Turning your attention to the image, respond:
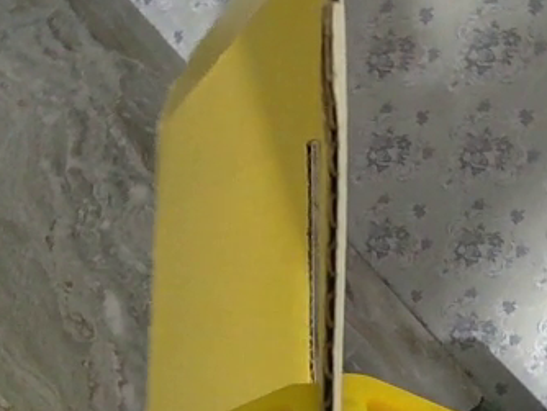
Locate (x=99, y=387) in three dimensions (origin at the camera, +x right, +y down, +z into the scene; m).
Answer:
(-0.104, 0.109, 0.399)

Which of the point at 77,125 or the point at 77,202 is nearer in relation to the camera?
the point at 77,202

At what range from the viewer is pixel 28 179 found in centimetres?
46.2

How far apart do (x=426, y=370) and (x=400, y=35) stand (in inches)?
11.71

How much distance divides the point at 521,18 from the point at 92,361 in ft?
1.284

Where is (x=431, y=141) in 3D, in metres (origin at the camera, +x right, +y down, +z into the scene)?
(0.138, -0.056, 0.547)

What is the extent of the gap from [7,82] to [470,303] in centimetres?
43.6

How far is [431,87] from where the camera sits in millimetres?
531

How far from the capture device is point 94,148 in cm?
51.4

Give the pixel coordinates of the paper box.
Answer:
[236, 236]

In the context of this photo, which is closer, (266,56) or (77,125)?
(266,56)

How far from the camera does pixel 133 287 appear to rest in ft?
1.494

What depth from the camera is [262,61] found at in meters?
0.148

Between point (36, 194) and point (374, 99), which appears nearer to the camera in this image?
point (36, 194)

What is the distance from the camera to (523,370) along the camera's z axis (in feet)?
1.887

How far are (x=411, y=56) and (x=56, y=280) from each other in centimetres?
32.7

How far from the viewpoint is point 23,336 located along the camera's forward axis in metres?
0.392

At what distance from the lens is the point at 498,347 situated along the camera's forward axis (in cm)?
58.0
